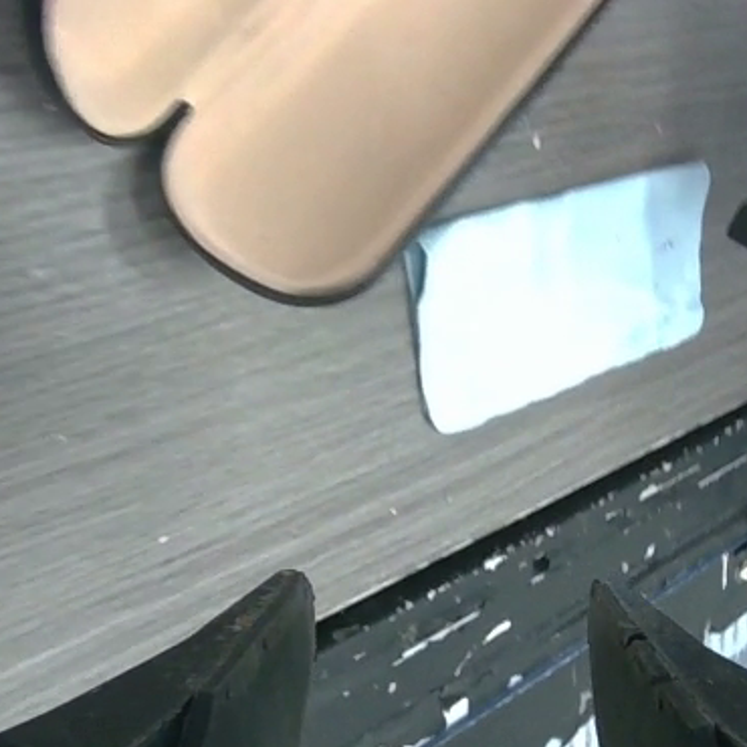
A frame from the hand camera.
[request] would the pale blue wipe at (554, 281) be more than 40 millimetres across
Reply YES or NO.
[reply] YES
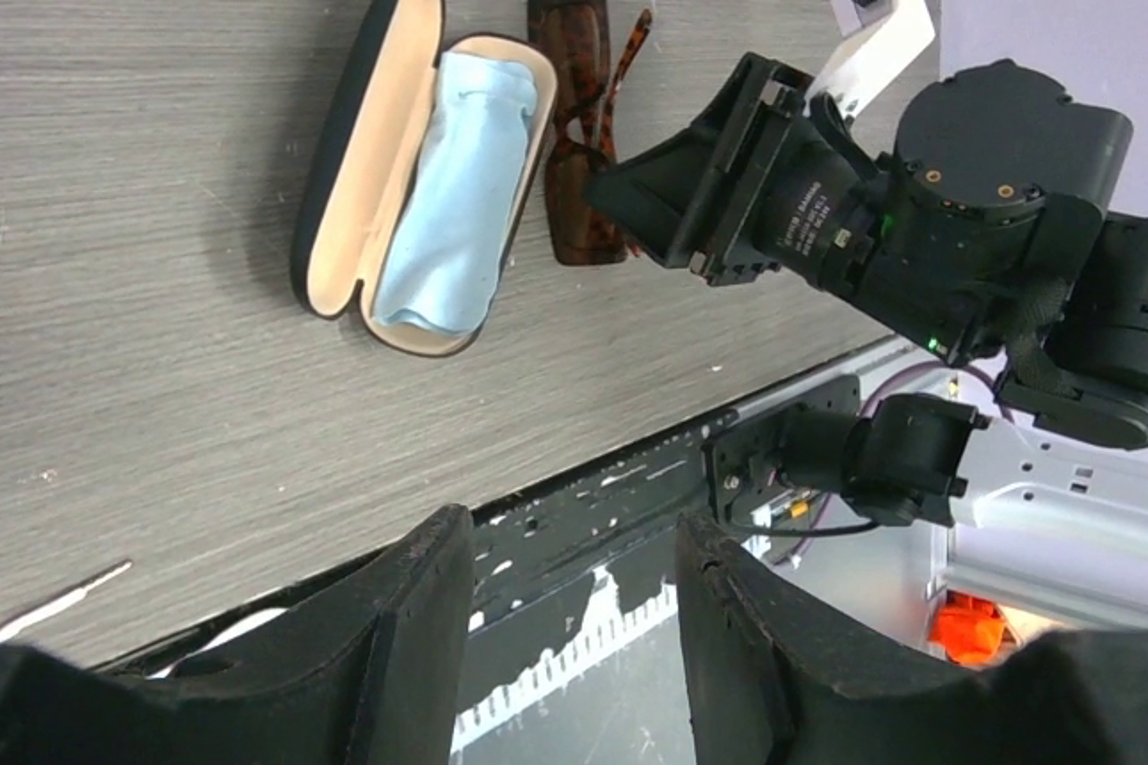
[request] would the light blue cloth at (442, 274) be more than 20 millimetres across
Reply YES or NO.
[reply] YES
